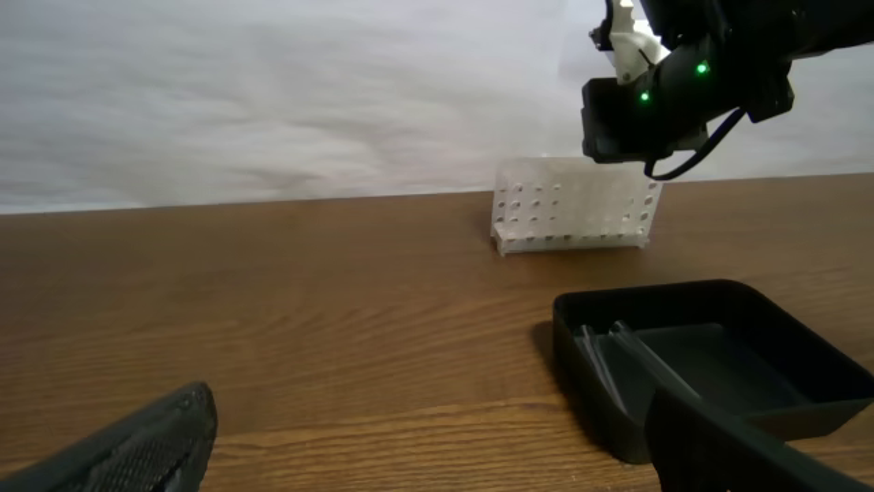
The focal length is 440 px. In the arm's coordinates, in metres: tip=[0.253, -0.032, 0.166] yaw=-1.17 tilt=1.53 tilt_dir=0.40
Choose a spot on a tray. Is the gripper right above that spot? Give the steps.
Tray: at (710, 369)
Spot straight below the gripper: below the image
Error right in the image ≈ 0.220 m
Error up in the image ≈ 0.196 m
Image right, in the arm's axes = (cos(yaw), sin(yaw)) = (cos(-1.17), sin(-1.17)) = (0.390, -0.921)
Image up, in the arm's axes = (-sin(yaw), cos(yaw)) = (0.921, 0.390)
Move = error right × image right + error up × image up = 0.220 × (0.390, -0.921) + 0.196 × (0.921, 0.390) = (0.266, -0.126) m
Goal = tip + move = (0.253, -0.032) + (0.266, -0.126) = (0.519, -0.158) m
Length of the move = √(0.266² + (-0.126)²) = 0.294 m
Lined up (within 0.02 m)? 0.294 ≥ 0.02, so no
